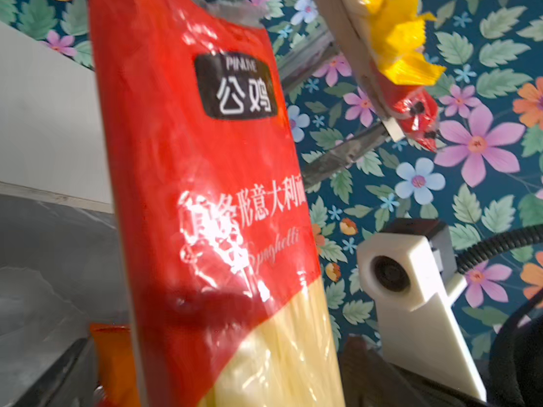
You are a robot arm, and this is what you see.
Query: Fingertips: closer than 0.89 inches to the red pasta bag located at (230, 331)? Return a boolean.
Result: True
